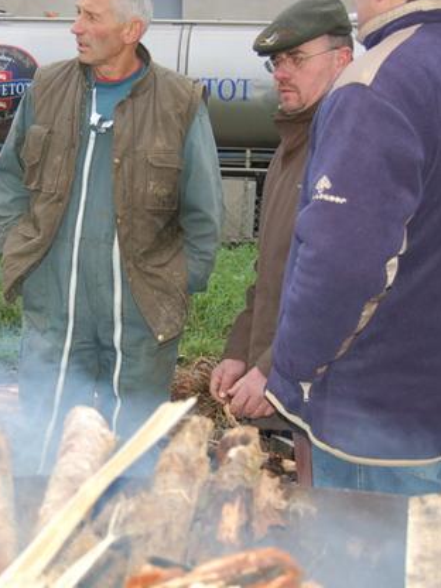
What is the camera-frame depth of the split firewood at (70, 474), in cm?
234.4
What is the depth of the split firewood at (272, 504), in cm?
223.8
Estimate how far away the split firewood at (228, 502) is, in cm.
225.4
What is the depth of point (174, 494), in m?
2.203
